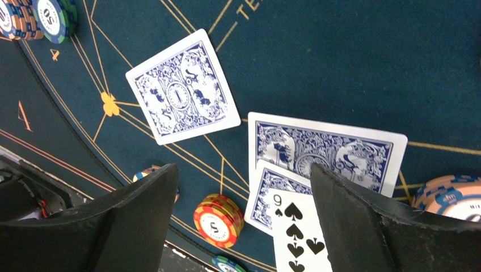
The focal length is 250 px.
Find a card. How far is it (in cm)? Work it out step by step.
Location: (177, 82)
Edges: (164, 50), (203, 134)
Size in pixels = sqrt((203 - 164)^2 + (134 - 50)^2) = 93 px
Actual size: about 6.4 cm
Distance from the camera = focal length * actual size / size in pixels = 250 * 6.4 / 93 = 17.2 cm
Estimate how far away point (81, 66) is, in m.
0.221
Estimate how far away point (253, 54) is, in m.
0.141
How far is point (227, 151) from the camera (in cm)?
17.9
